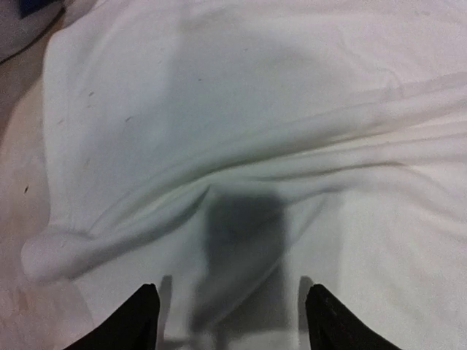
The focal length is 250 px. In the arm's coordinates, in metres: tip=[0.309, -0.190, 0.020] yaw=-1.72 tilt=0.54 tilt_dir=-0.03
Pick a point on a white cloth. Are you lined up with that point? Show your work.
White cloth: pixel (242, 149)
Going straight down, the gripper lands at: (235, 283)
Error right in the picture ≈ 0.003 m
Error up in the picture ≈ 0.066 m
Picture right, in the arm's axes = (cos(yaw), sin(yaw)) = (cos(-1.72), sin(-1.72)) = (-0.149, -0.989)
Picture up, in the arm's axes = (-sin(yaw), cos(yaw)) = (0.989, -0.149)
Move = error right · picture right + error up · picture up = 0.003 · (-0.149, -0.989) + 0.066 · (0.989, -0.149) = (0.065, -0.013) m
Target = tip + move = (0.309, -0.190) + (0.065, -0.013) = (0.374, -0.203) m
Distance to move = √(0.065² + (-0.013)²) = 0.066 m
Lined up (within 0.02 m)? 0.066 ≥ 0.02, so no
